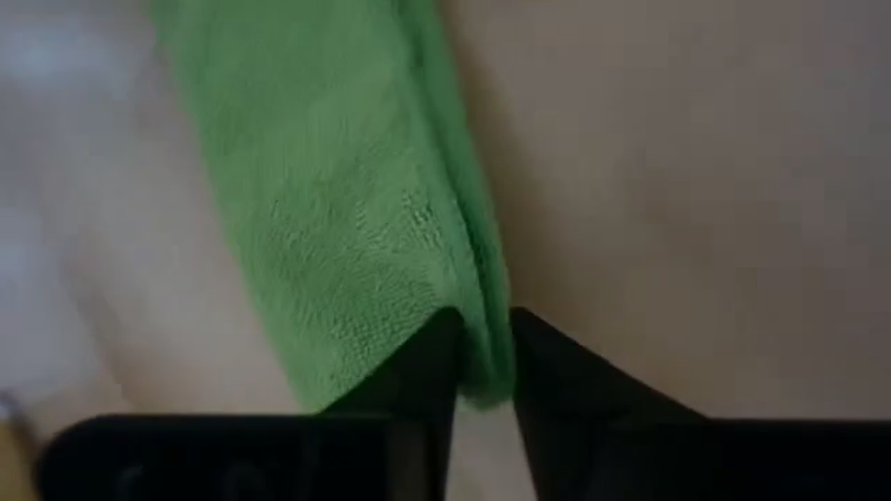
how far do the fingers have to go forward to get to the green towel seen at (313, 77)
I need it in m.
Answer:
0.063 meters
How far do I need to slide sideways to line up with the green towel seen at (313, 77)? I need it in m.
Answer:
0.055 meters left
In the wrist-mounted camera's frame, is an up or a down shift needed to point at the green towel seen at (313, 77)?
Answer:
Up
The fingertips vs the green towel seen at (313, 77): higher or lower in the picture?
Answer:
Lower
